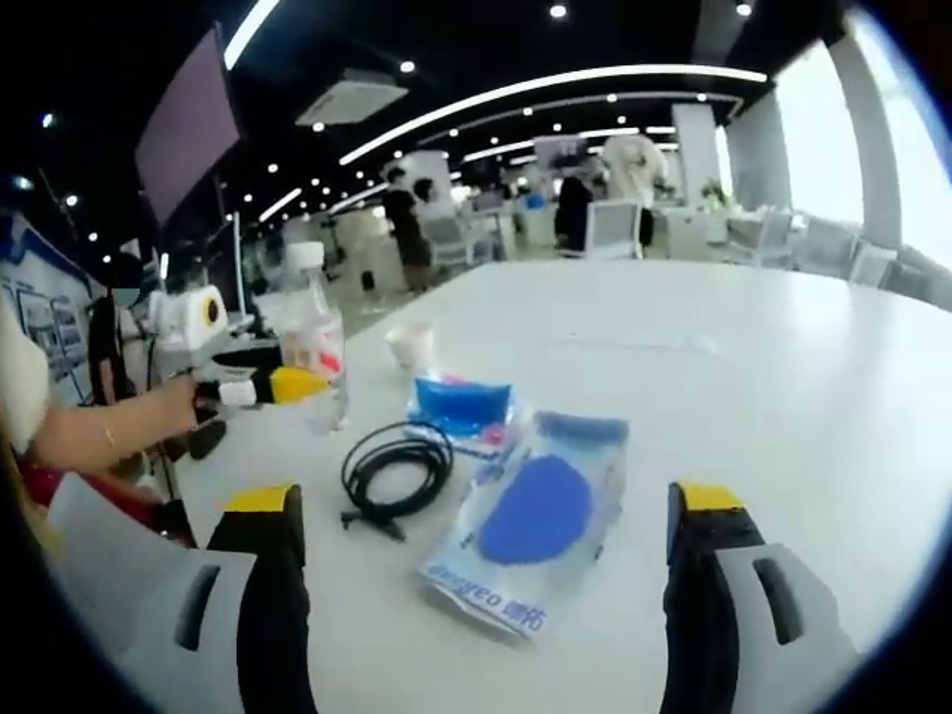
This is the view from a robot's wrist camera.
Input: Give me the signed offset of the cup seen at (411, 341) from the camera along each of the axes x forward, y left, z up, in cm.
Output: (41.6, 9.5, 1.3)
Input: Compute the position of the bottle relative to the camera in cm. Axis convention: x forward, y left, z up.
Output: (22.7, 14.0, 1.6)
